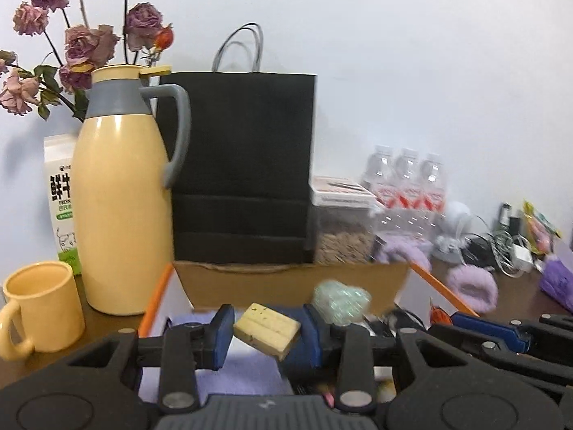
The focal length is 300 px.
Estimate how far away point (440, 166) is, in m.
0.556
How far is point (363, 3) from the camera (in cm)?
46.0
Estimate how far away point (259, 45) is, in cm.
48.7
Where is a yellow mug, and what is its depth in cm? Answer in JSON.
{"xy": [43, 307], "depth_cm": 24.7}
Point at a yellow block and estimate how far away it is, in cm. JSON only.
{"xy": [262, 327], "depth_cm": 13.3}
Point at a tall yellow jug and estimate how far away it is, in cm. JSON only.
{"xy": [124, 175], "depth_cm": 30.8}
